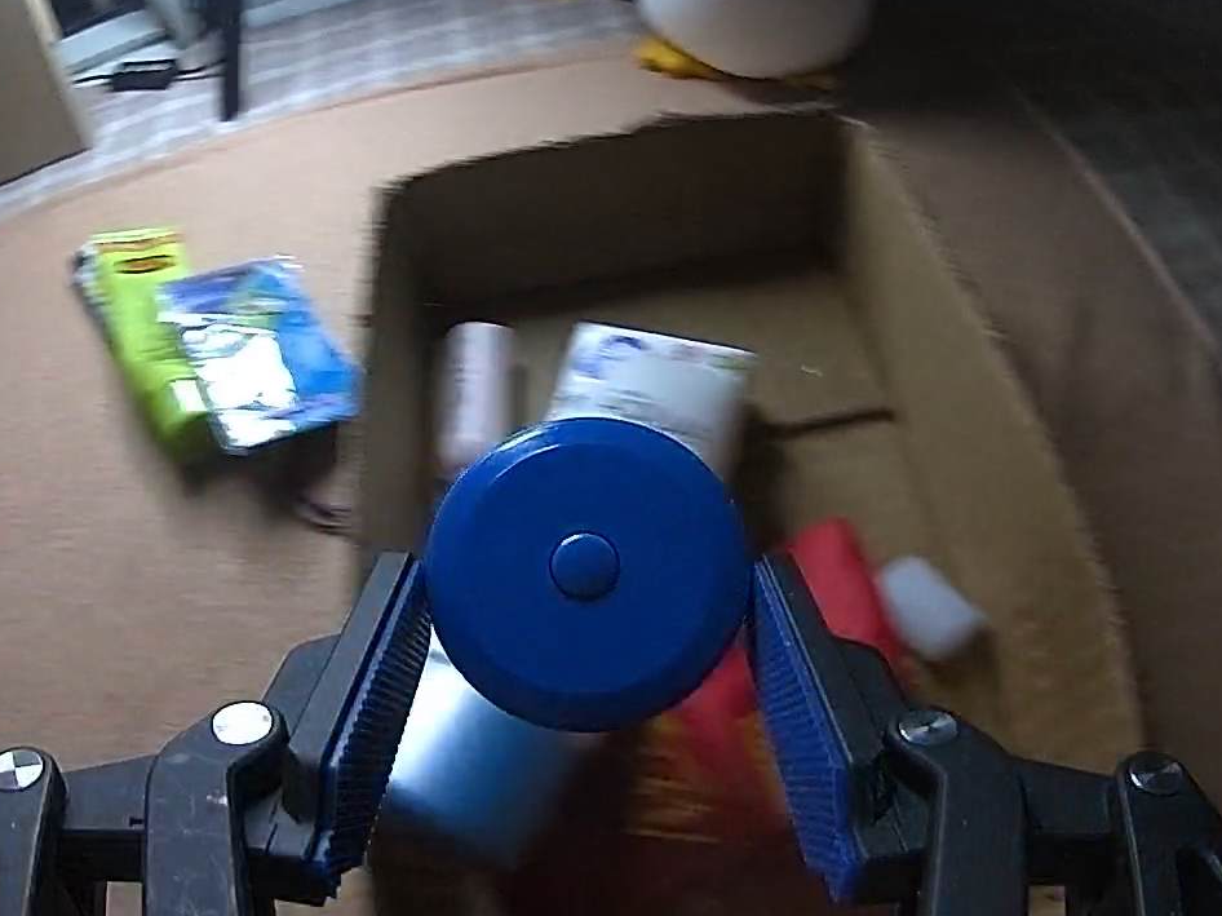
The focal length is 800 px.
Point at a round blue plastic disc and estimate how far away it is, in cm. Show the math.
Location: (581, 563)
Endpoints: (443, 646), (729, 502)
Span in the image = √((729 − 443)² + (646 − 502)²) = 320 px
Real span ≈ 4.3 cm
Distance = focal length × real span / span in the image = 800 × 4.3 / 320 = 10.8 cm
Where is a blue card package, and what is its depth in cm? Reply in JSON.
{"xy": [273, 376], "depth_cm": 27.2}
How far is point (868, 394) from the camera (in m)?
0.254
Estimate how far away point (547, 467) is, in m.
0.107
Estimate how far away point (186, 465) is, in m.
0.275
